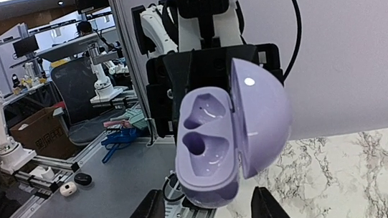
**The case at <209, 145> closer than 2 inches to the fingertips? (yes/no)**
Yes

